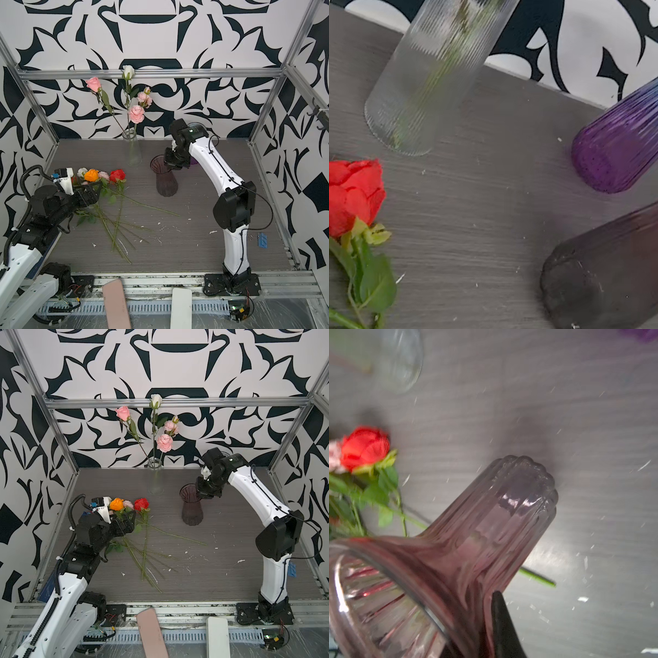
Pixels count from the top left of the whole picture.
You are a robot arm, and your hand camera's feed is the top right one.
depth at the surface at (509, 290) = 16.3 in
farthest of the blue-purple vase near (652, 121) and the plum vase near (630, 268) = the blue-purple vase
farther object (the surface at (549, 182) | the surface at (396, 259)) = the surface at (549, 182)
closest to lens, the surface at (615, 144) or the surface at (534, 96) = the surface at (615, 144)
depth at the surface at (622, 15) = 26.7 in
